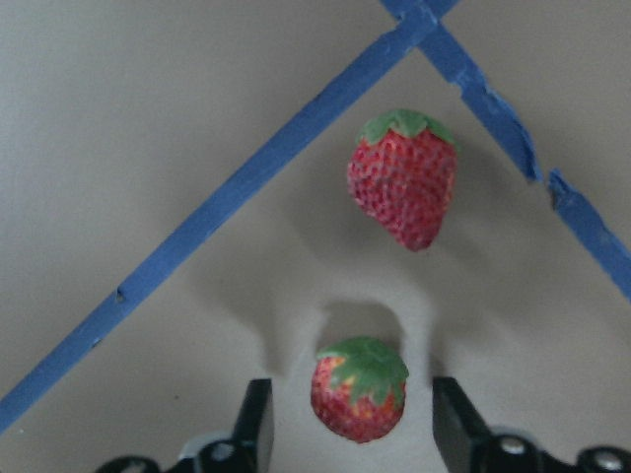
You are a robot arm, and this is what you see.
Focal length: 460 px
Of pixel (251, 16) and pixel (187, 412), the one sitting further away is pixel (187, 412).
Pixel (185, 425) lies at a distance from pixel (187, 412) of about 0.2 in.
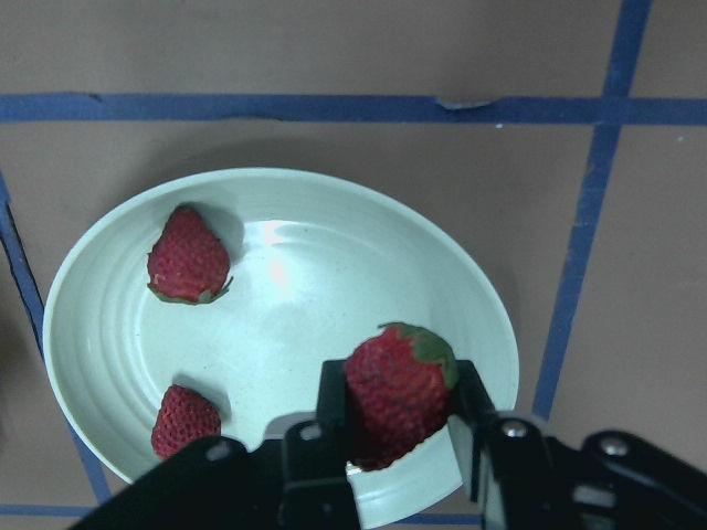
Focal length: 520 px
Of pixel (102, 226) and pixel (388, 448), the one sitting further away is pixel (102, 226).
Pixel (74, 446) lies at a distance from pixel (463, 444) of about 9.4 in.
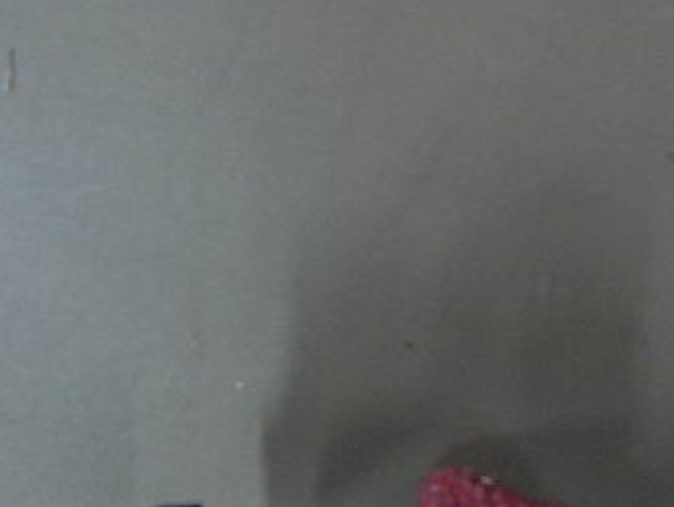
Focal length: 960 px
Pixel (170, 151) lies at a distance from pixel (176, 54) of about 0.6 in.
